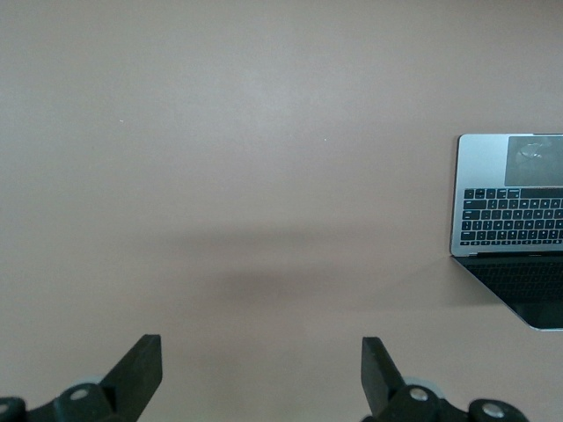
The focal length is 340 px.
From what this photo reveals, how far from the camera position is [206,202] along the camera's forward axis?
569mm

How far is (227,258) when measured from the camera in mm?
586

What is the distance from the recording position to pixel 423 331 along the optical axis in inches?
24.57

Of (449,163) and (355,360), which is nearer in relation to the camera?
(449,163)

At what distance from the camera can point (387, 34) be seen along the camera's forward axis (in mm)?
535

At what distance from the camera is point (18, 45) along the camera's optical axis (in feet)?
1.693

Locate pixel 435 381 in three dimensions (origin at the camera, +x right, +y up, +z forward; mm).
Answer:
(287, -318, 643)

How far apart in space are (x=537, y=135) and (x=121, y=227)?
71.4 cm

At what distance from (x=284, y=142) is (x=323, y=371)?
0.421 m

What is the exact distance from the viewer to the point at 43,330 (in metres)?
0.595

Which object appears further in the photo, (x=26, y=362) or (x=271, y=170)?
(x=26, y=362)

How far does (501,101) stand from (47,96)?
732mm

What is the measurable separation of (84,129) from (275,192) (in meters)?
0.323

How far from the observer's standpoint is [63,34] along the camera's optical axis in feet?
1.694

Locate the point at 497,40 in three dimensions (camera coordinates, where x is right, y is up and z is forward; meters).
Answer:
(0.343, 0.281, 0.543)

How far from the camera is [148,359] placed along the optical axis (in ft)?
0.447

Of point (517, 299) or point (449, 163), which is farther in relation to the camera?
point (449, 163)
